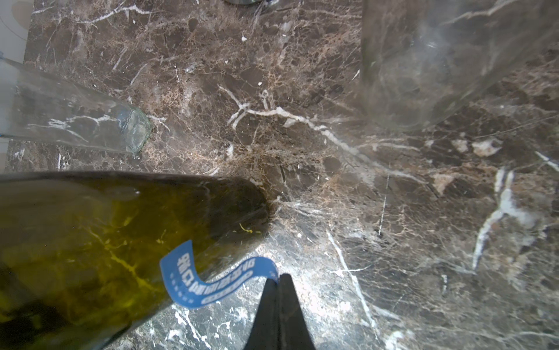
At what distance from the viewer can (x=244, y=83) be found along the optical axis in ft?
0.727

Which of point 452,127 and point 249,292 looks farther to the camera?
point 249,292

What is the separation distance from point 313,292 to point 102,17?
49.9cm

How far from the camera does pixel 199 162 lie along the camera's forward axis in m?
0.239

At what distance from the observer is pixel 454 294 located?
0.147 metres

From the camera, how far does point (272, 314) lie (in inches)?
2.71

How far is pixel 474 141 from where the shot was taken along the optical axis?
147 mm

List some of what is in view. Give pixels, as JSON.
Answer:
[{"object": "blue label", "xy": [210, 292]}]

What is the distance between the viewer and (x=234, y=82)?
226 mm

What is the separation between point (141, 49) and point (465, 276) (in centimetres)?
44.2

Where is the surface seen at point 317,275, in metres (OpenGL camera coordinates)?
(0.036, -0.088, -0.183)

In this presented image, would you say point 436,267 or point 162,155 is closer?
point 436,267

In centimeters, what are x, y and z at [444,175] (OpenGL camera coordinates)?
(12.9, -0.1, -15.2)

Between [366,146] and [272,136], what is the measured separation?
9.1 centimetres

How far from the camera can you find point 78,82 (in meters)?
0.343

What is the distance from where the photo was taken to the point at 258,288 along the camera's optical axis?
0.203 m

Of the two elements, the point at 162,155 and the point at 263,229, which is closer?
the point at 263,229

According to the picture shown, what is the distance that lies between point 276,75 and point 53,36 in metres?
0.501
